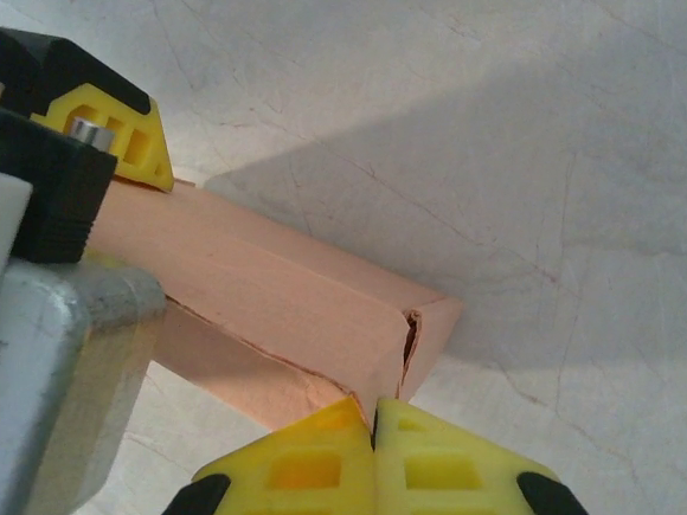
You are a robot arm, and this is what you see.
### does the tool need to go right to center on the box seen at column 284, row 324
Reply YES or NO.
NO

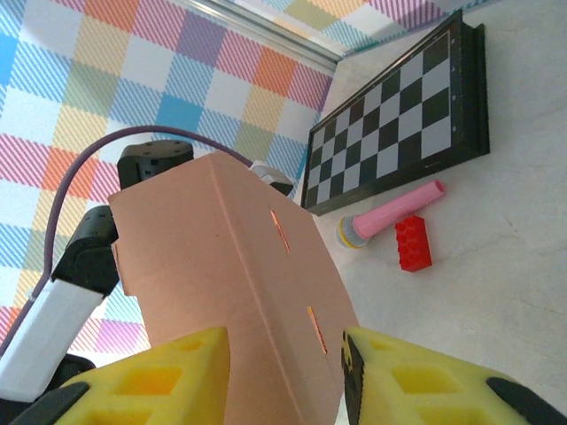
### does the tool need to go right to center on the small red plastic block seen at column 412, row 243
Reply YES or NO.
YES

